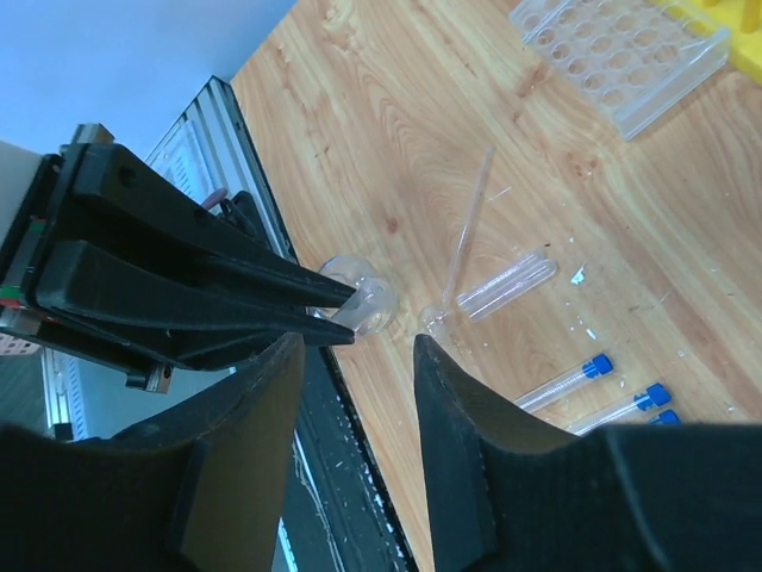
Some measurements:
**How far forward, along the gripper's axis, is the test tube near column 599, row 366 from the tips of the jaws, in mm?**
Approximately 77mm.

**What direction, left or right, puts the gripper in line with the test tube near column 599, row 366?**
Right.

